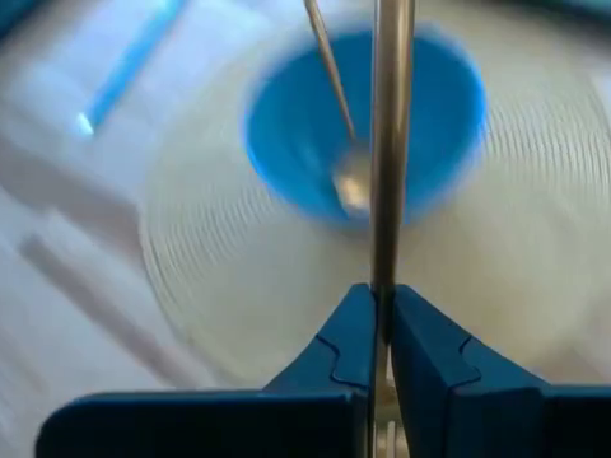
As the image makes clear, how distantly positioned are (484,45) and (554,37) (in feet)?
0.191

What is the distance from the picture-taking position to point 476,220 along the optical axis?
0.919 ft

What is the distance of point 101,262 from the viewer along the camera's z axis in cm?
33.6

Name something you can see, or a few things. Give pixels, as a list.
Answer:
- bowl (364, 127)

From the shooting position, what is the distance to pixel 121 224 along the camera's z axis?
346 millimetres

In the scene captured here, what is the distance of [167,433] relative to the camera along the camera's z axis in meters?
0.037

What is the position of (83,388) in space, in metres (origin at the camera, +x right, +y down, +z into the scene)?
(-0.152, 0.110, 0.298)

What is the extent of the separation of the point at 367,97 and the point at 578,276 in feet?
0.623

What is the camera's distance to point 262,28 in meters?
0.400

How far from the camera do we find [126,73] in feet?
1.359

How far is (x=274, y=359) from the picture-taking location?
0.275m

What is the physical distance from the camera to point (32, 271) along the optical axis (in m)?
0.346

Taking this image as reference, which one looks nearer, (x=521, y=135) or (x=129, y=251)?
(x=521, y=135)

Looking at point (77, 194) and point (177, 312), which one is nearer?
point (177, 312)

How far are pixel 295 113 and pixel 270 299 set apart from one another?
13.1 cm

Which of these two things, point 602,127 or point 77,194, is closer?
point 602,127

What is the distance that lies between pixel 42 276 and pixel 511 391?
0.378m

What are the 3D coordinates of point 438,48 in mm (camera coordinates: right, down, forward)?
(86, -116, 258)
